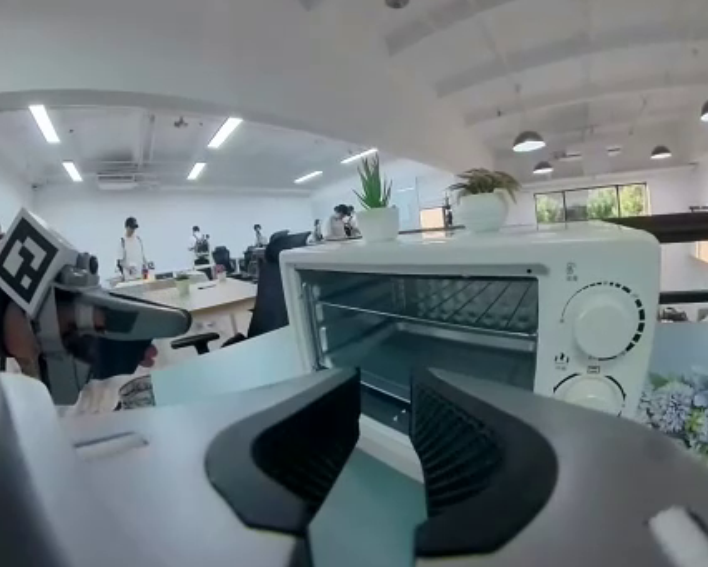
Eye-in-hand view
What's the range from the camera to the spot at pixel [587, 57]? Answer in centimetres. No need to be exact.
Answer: About 170 centimetres
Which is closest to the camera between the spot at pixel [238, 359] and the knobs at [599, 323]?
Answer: The knobs at [599, 323]
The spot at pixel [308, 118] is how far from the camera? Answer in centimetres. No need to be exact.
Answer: About 216 centimetres
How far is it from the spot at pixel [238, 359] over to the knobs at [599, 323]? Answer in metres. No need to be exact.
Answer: About 0.73 metres
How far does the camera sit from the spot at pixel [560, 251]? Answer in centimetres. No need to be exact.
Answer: About 13 centimetres
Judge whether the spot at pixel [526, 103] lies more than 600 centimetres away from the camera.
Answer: No
